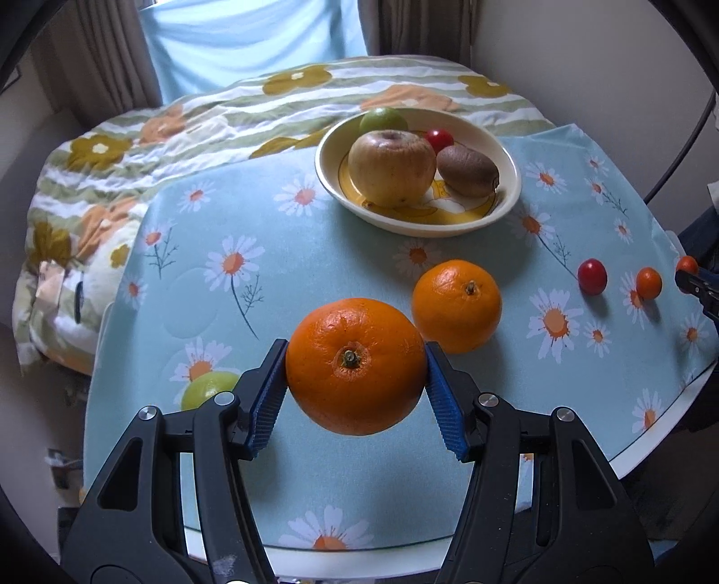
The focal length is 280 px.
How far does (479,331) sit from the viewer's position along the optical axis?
0.150 meters

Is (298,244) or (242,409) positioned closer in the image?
(242,409)

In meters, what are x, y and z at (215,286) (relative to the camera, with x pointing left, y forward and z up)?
(0.124, 0.220, -0.011)

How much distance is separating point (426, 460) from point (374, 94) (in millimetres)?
909

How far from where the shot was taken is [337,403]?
0.086 metres

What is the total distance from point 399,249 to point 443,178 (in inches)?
3.43

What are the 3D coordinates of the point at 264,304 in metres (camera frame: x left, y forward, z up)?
(0.073, 0.209, -0.023)

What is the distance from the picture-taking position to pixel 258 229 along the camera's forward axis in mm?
249

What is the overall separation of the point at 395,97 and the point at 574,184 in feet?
2.105

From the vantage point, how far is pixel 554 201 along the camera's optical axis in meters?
0.249

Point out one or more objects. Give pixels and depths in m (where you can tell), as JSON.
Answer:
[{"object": "apple", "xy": [391, 166], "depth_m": 0.190}, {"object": "green fruit", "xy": [382, 119], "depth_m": 0.245}, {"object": "red tomato", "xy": [439, 138], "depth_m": 0.261}, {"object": "cream plate", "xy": [506, 198], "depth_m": 0.218}, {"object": "kiwi", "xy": [468, 171], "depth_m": 0.221}, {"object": "flowered quilt", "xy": [113, 148]}]

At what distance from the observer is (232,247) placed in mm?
240

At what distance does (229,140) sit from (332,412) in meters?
0.817

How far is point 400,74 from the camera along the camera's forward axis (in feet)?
2.696

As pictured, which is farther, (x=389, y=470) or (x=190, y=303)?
(x=190, y=303)

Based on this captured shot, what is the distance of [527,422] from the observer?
64mm

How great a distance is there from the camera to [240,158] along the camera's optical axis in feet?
2.039

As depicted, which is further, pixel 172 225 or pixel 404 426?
pixel 172 225
